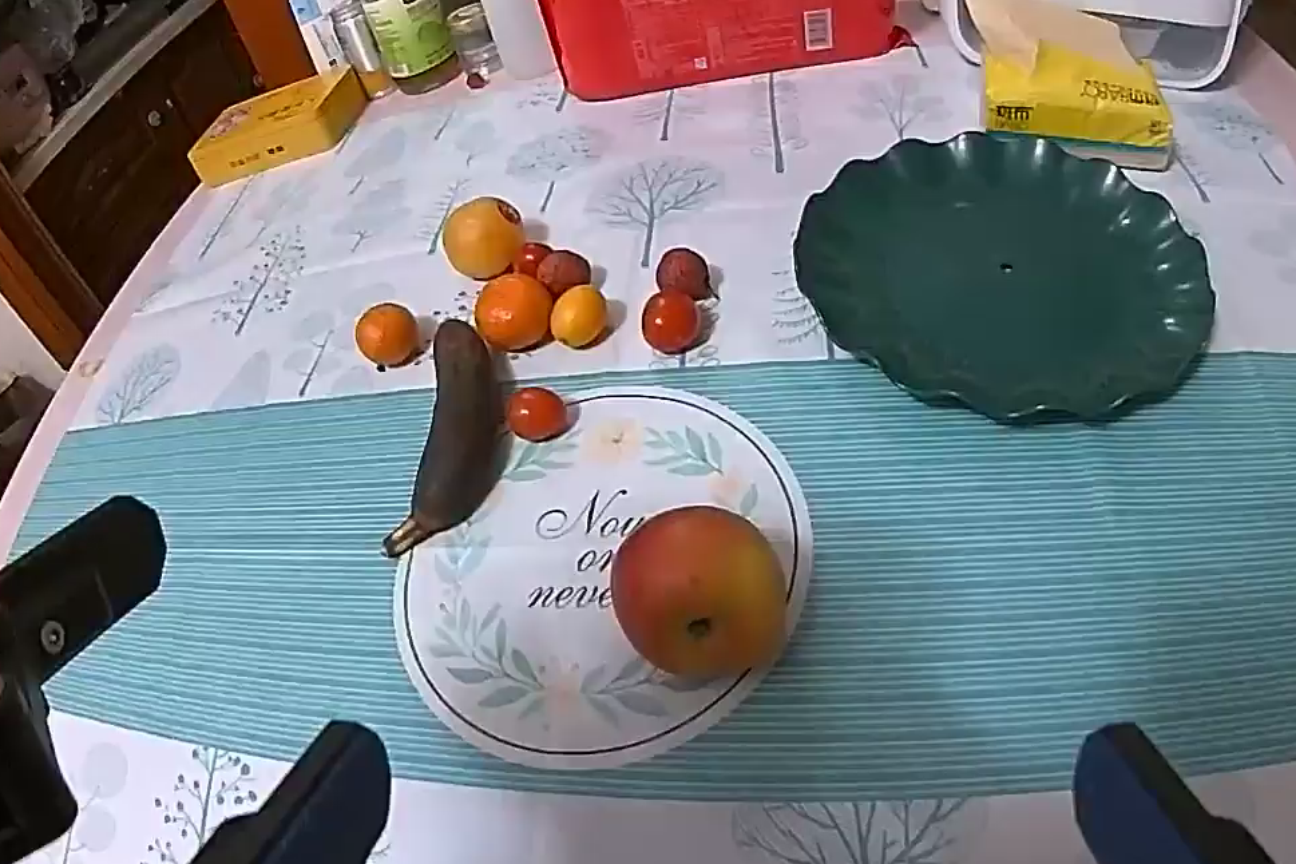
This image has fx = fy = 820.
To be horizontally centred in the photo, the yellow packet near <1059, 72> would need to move left.
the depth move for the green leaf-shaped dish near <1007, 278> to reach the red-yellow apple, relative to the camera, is closer
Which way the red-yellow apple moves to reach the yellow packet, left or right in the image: right.
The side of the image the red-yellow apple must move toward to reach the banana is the left.
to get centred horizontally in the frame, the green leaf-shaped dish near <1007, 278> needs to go left.
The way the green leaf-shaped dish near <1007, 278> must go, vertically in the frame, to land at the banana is down.
